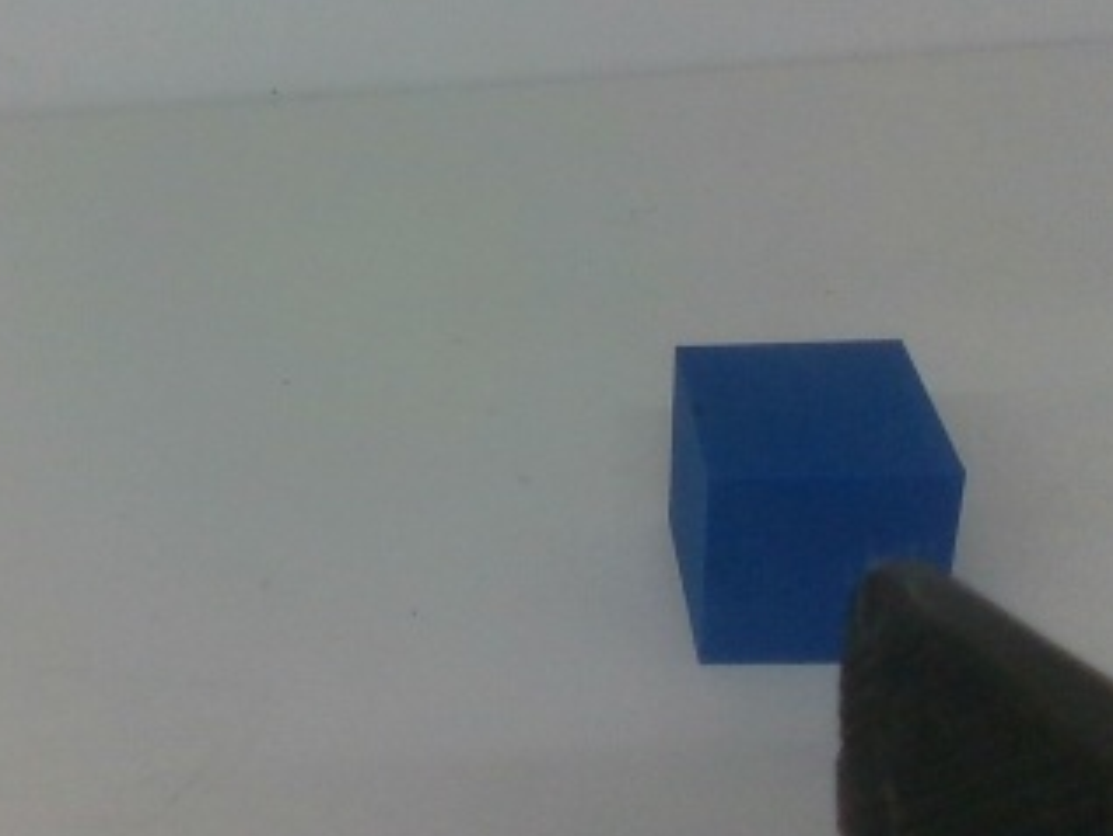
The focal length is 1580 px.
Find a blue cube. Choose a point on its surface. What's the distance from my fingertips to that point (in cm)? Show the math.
Where the fingertips would meet: at (388, 678), depth ≈ 11.9 cm
Blue cube: at (817, 463), depth ≈ 31.1 cm
Forward = object depth - fingertip depth = 31.1 - 11.9 = 19.2 cm
Right of the fingertips ≈ 9.0 cm
Down from the fingertips ≈ 0.4 cm
Total distance = √(forward² + right² + down²) = √(19.2² + 9.0² + 0.4²) = 21.2 cm
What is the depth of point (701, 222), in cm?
51.3
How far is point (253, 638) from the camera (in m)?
0.36
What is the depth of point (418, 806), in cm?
31.4
